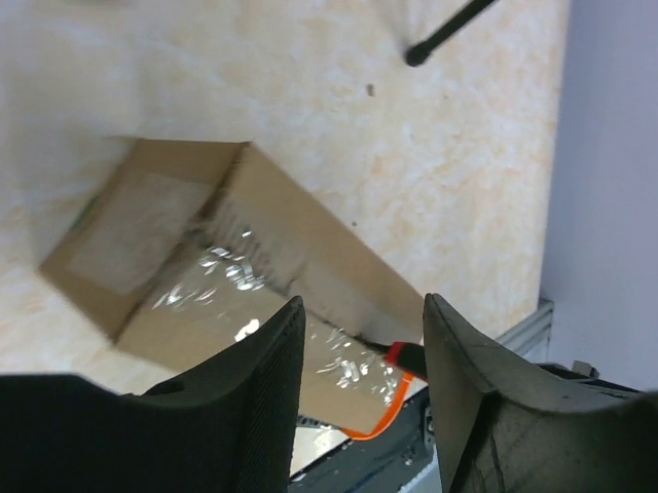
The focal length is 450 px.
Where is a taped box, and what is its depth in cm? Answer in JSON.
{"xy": [200, 240], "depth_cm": 17.2}
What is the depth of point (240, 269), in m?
0.18
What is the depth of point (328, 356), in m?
0.23
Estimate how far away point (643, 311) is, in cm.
71.3
